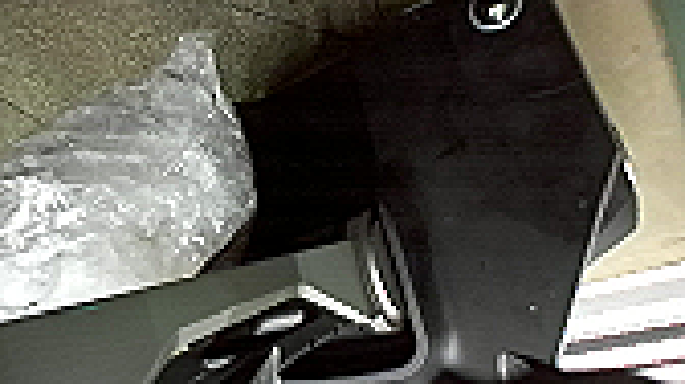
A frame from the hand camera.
Q1. The point at <124, 185> from pixel <548, 83>, distance (inches)?
A1. 16.3 inches

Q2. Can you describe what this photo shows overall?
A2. A large black piece of hardware fills much of the middle and right of the view, with a grey surface along the lower left. Crinkled, shiny, silvery-white material lies at the left against a brownish-green background. At the right edge there is a tan surface and a patch of white with dark reddish stripes.

Q3. From pixel <226, 218>, how far is pixel <95, 357> (inches)?
A3. 7.6 inches

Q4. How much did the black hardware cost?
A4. Can't tell from the photo.

Q5. I want to know how far pixel <568, 181> is from the camera. Measure in inches.
A5. 14.2 inches

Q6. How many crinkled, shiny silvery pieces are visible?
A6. There is one crinkled silvery piece.

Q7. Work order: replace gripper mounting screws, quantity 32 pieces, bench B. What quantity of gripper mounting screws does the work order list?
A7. The work order lists 32 pieces.

